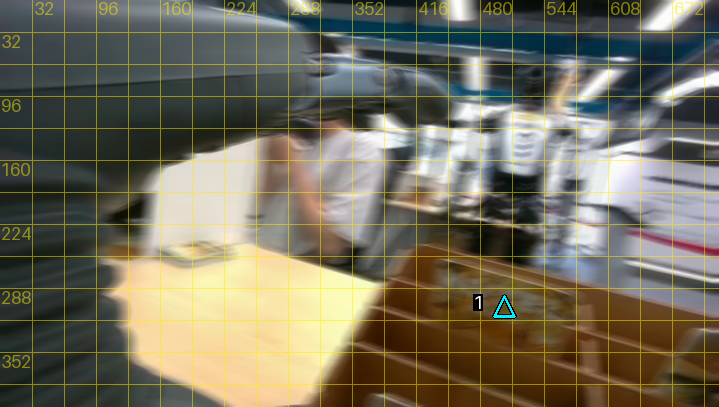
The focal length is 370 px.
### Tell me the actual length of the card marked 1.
approx. 47 mm

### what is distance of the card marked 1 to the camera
approx. 136 mm

